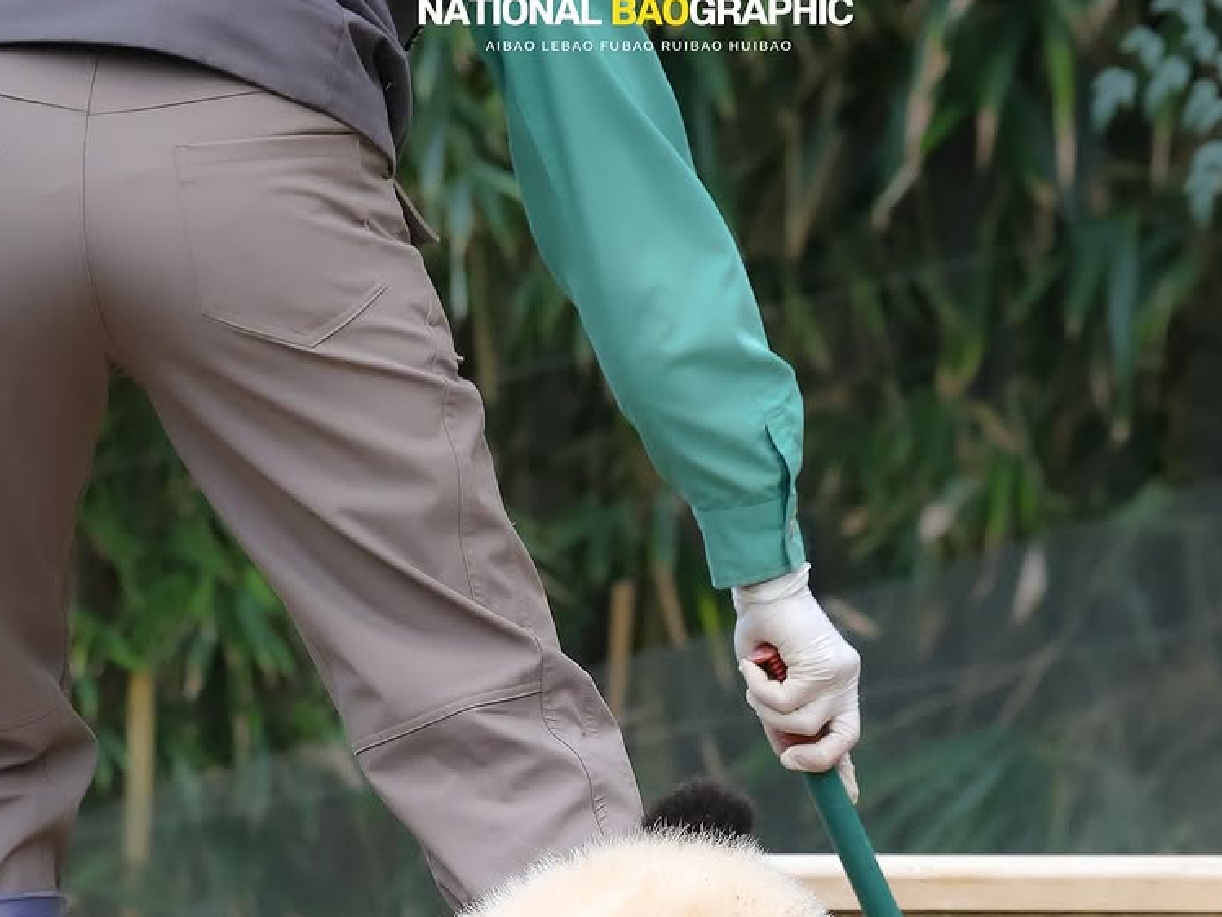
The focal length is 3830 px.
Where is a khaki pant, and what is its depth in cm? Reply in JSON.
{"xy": [248, 413], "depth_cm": 271.6}
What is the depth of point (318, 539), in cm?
272.9
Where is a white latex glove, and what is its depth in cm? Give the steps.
Location: (808, 679)
Endpoints: (770, 580), (854, 798)
Apparent size = √((854 − 770)² + (798 − 580)²) = 234 px
Physical size ≈ 17.4 cm
Depth = focal length × physical size / apparent size = 3830 × 17.4 / 234 = 284.8 cm
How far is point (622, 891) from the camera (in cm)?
263.5
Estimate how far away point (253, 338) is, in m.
2.684
